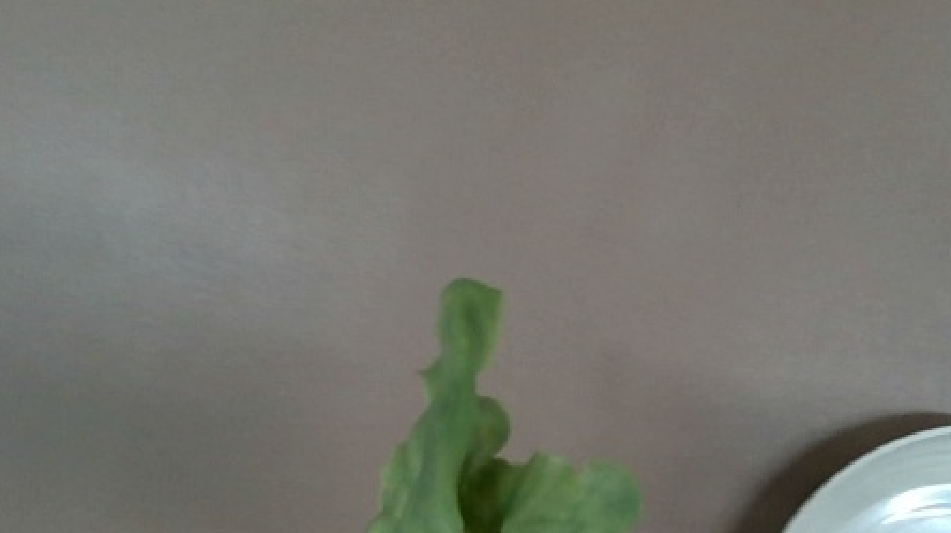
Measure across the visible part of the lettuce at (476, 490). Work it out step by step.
True size ≈ 4.6 cm
Edges: (388, 465), (620, 532)
Apparent size = √((620 − 388)² + (532 − 465)²) = 241 px
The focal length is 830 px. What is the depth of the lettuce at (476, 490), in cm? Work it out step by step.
Distance = focal length × true size ÷ apparent size = 830 × 4.6 ÷ 241 = 15.8 cm
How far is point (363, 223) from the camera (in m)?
0.37
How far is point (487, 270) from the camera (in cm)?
37.2
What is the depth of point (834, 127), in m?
0.37
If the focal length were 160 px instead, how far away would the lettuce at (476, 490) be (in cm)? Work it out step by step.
Distance = focal length × true size ÷ apparent size = 160 × 4.6 ÷ 241 = 3.1 cm
